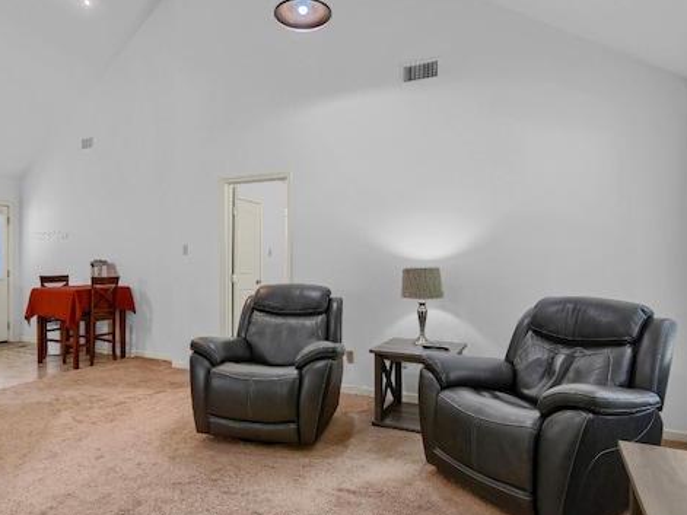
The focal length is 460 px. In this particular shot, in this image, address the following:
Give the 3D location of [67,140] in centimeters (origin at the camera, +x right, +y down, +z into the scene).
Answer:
(-359, -152, 581)

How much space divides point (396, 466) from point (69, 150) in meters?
5.62

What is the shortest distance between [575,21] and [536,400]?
243cm

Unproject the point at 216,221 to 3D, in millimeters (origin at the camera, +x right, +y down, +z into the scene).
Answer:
(-1313, -375, 4701)

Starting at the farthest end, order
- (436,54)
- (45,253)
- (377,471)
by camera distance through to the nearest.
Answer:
(45,253) → (436,54) → (377,471)

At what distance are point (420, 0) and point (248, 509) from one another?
385 cm

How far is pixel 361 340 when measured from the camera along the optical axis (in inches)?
159

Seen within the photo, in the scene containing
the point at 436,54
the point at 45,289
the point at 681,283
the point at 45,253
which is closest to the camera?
the point at 681,283

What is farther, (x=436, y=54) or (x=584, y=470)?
(x=436, y=54)

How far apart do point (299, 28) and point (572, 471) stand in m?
2.75

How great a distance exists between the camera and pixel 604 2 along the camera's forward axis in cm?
276

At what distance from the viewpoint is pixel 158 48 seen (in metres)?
5.21

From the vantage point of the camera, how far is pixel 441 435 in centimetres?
240

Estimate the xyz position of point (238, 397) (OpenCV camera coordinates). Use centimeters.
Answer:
(-63, 84, 274)

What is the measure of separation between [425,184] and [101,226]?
4.11 m

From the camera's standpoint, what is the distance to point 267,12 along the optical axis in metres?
4.45

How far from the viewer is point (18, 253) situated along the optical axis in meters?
6.23

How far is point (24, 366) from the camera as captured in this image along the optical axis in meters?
4.76

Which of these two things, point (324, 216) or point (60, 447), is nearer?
point (60, 447)

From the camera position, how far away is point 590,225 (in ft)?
11.0

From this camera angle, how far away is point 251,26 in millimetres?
4503

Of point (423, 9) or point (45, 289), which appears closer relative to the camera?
point (423, 9)

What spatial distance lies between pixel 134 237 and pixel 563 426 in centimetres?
497
